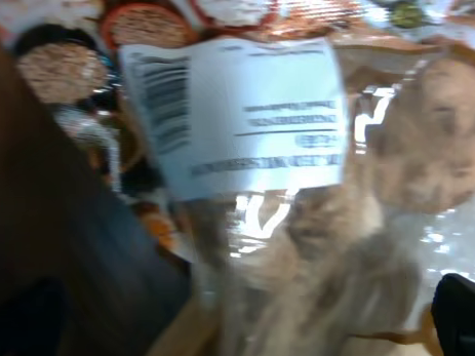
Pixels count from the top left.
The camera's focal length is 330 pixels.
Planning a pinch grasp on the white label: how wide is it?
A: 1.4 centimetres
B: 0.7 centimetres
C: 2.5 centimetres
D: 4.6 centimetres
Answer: D
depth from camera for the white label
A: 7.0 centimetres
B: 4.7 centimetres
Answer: A
